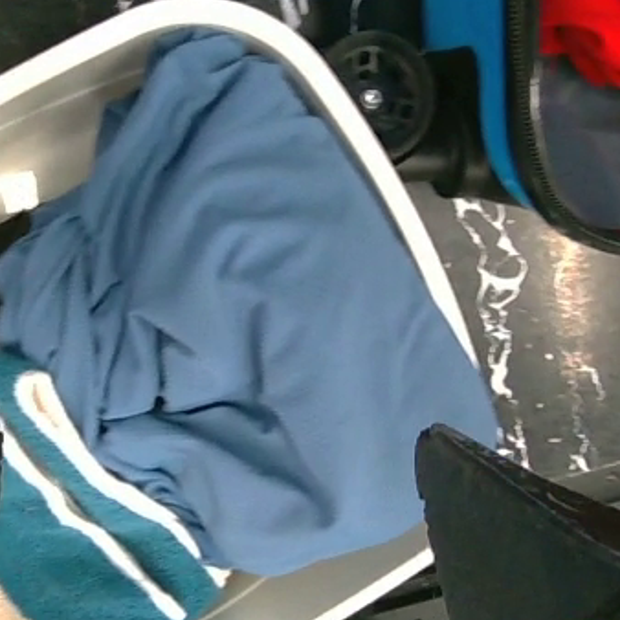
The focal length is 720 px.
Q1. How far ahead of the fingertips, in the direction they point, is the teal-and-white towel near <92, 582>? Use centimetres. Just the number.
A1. 4.4

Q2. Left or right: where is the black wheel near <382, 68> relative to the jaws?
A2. right

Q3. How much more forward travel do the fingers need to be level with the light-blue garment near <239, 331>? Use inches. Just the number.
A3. 3.2

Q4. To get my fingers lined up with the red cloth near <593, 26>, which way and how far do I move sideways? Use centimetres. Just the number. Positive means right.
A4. 15.4

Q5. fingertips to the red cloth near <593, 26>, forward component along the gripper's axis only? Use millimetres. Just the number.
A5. 205

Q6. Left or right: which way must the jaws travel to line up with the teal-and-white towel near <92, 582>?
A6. left

